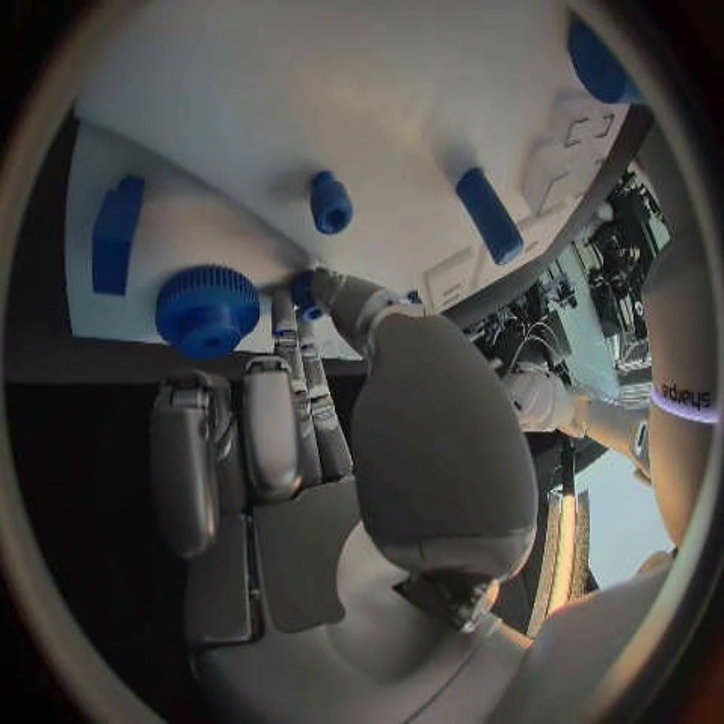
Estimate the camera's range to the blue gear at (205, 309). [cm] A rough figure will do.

8 centimetres

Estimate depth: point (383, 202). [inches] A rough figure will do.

3 inches

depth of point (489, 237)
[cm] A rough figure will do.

7 centimetres

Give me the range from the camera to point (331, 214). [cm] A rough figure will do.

6 centimetres

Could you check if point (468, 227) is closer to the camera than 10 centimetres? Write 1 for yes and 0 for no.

0

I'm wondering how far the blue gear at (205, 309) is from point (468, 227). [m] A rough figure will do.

0.17 metres

